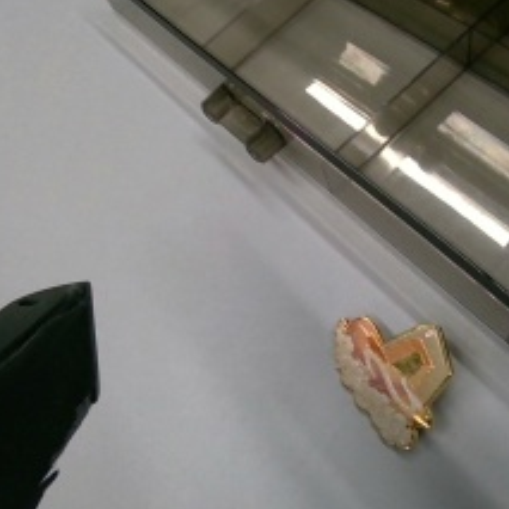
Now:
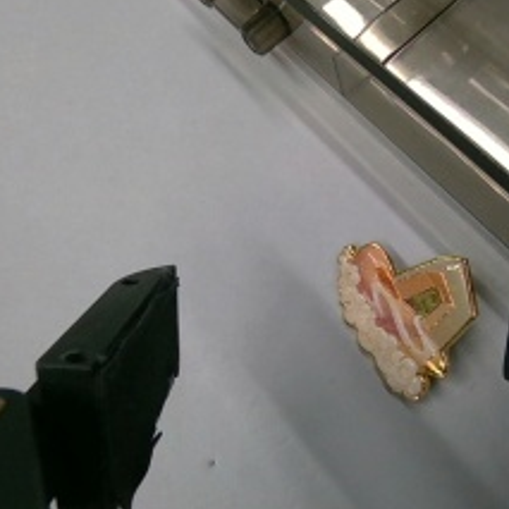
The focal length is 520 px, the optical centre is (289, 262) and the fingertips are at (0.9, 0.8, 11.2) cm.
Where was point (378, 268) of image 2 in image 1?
[369, 338]
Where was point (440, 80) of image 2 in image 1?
[408, 181]
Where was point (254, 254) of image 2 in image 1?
[260, 329]
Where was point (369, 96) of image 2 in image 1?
[352, 194]
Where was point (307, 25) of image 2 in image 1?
[297, 139]
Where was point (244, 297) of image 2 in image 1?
[254, 367]
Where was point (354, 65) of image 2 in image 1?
[337, 171]
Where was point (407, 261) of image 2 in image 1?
[393, 330]
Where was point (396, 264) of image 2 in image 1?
[383, 333]
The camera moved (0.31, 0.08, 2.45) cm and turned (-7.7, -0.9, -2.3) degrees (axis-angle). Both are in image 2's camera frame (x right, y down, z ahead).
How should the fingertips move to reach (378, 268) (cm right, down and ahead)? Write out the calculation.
Match in image 1: (369, 338)
Lens distortion: small
With the camera's turn undone = (369, 338) rotated by (7.7, 0.9, 2.3) degrees = (375, 271)
Parallax in x = 375 − 378 = -3 px, too small to triangulate
Depth by eye ≈ 12.2 cm
Right of the camera = (x − centre x) × depth / focal length = (378 − 289) × 12.2 / 520 = 2.1 cm
Down from the camera = (y − centre y) × depth / focal length = (268 − 262) × 12.2 / 520 = 0.1 cm
Offset = (right, down, depth) − fingertips = (2.1, 0.1, 12.2) − (0.9, 0.8, 11.2) = (1.2, -0.7, 1.0) cm
Between the fingers? maybe
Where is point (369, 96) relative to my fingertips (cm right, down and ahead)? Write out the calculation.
Match in image 1: (352, 194)
Lens distortion: small
With the camera's turn undone = (352, 194) rotated by (7.7, 0.9, 2.3) degrees = (366, 124)
Parallax in y = 124 − 96 = 28 px
Pixels from centre = 124 − 262 = -138 px
Depth = (focal length × move down − pixels from centre × move ahead) / parallax = (520 × 0.08 − (-138) × 2.45) / 28 = (41.6 − (-338.1)) / 28 = 379.7 / 28 = 13.6 cm
Right of the camera = (x − centre x) × depth / focal length = (369 − 289) × 13.6 / 520 = 2.1 cm
Down from the camera = (y − centre y) × depth / focal length = (96 − 262) × 13.6 / 520 = -4.3 cm
Offset = (right, down, depth) − fingertips = (2.1, -4.3, 13.6) − (0.9, 0.8, 11.2) = (1.2, -5.1, 2.4) cm
Between the fingers? no
